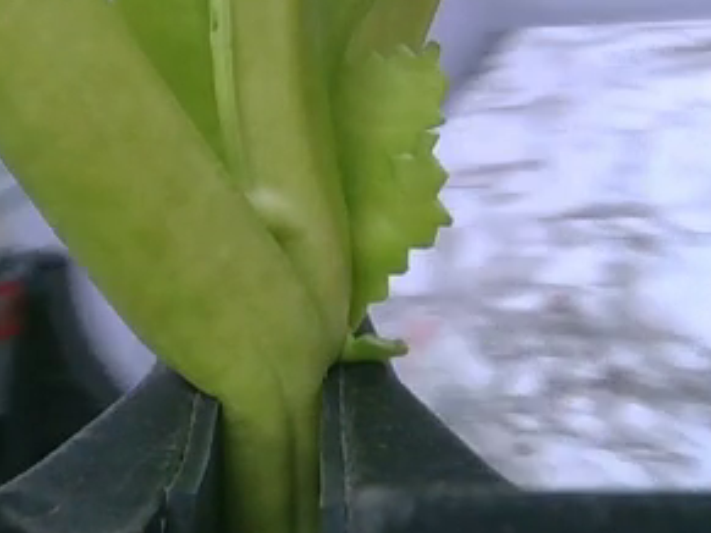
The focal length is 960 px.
Which one is more distant from the lens: the surface at (546,211) or the surface at (384,267)?
=> The surface at (546,211) is the more distant one.
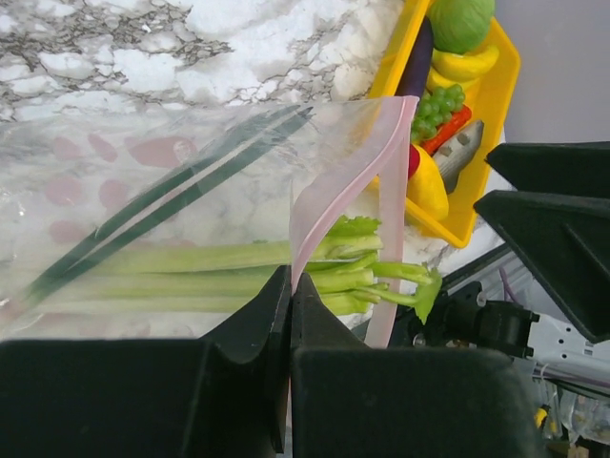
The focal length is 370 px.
Which one is more distant from the lens: the surface at (185,30) or the surface at (431,52)?
=> The surface at (431,52) is the more distant one.
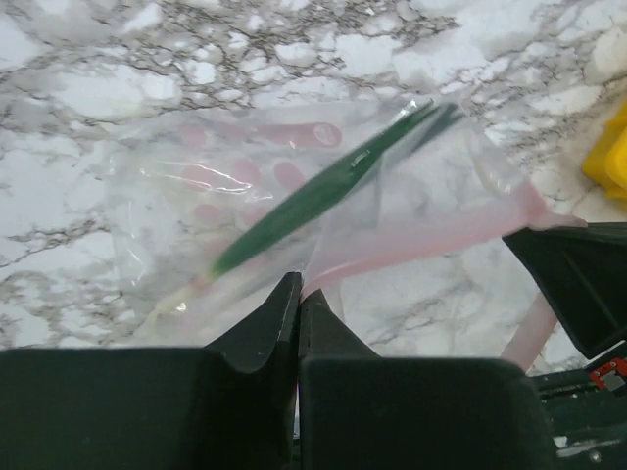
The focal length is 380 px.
Which one is more distant from the lens: the surface at (568,252) or the surface at (102,326)?
=> The surface at (102,326) is the more distant one.
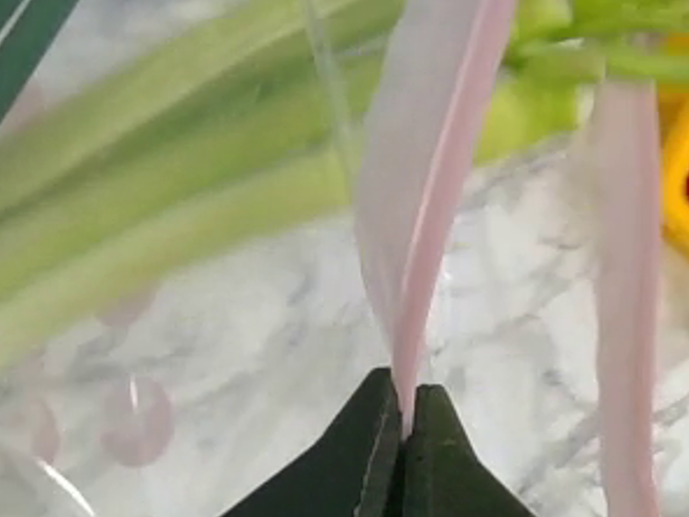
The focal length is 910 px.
Which one is more distant from the lens: the surface at (545,306) or the surface at (194,8)?
=> The surface at (545,306) is the more distant one.
